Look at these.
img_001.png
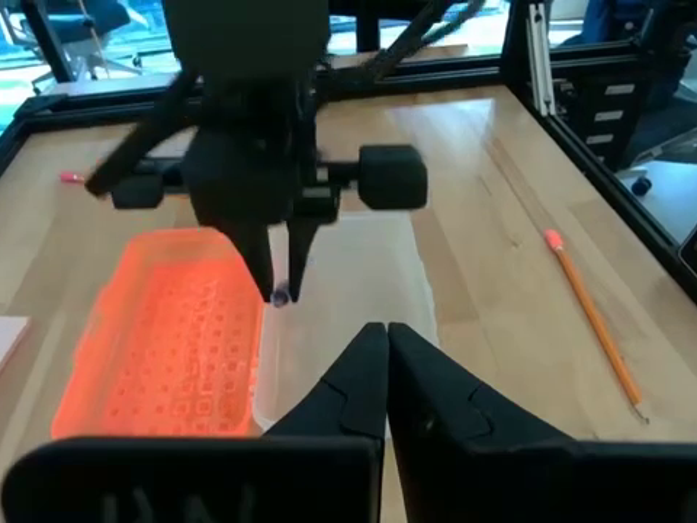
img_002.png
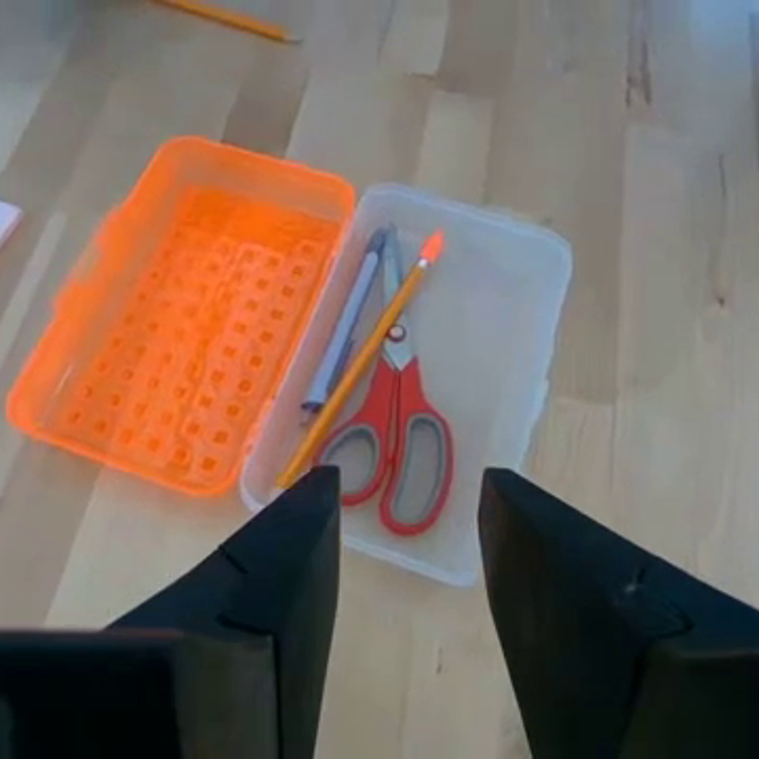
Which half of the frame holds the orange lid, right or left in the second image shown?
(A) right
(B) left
B
